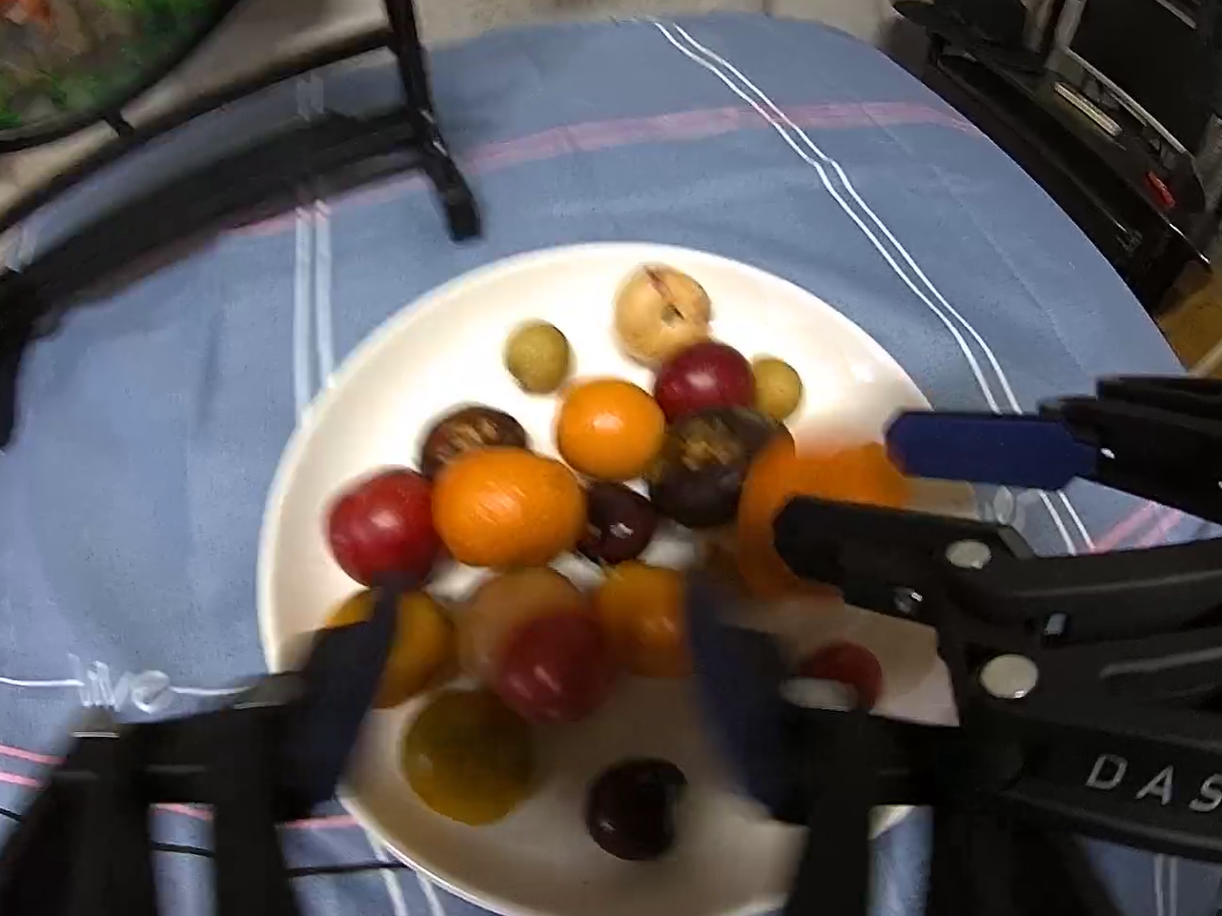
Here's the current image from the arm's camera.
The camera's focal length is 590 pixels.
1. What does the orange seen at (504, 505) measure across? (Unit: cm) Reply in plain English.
The real-world width of the orange seen at (504, 505) is close to 4 cm.
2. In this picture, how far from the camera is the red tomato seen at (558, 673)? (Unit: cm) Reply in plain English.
From the lens, the red tomato seen at (558, 673) is about 15 cm away.
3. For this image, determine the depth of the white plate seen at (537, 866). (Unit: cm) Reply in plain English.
The depth of the white plate seen at (537, 866) is 14 cm.
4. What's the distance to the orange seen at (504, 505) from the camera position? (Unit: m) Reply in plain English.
Looking through the camera, the orange seen at (504, 505) is about 0.16 m away.
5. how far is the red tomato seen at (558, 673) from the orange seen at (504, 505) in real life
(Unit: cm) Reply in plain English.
A straight line from the orange seen at (504, 505) to the red tomato seen at (558, 673) would be 5 cm long.
